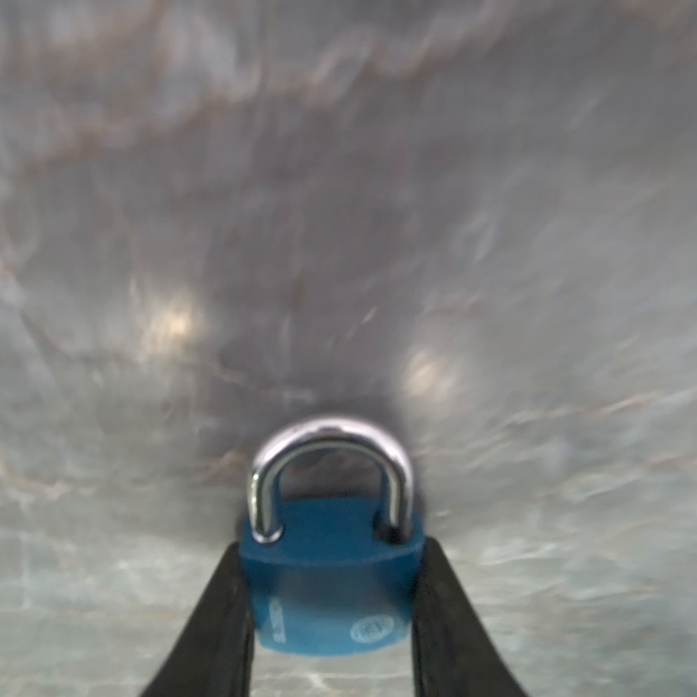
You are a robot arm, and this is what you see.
With the silver shackle as the fixed target, is the padlock moved down or up in the image?
Answer:
up
Is the padlock narrow enough to fit between fingers with a 20 mm opening?
Answer:
no
